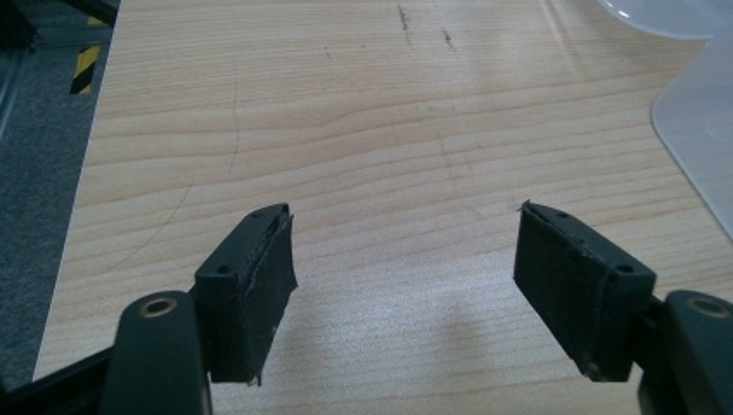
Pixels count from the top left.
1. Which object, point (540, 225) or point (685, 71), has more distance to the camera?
Point (685, 71).
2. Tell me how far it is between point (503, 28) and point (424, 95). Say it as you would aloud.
Seven centimetres.
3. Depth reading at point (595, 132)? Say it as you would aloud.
Seventeen centimetres.
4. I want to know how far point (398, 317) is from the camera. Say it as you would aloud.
Twelve centimetres.
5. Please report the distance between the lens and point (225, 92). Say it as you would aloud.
Seventeen centimetres.
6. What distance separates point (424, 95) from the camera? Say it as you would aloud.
Seventeen centimetres.
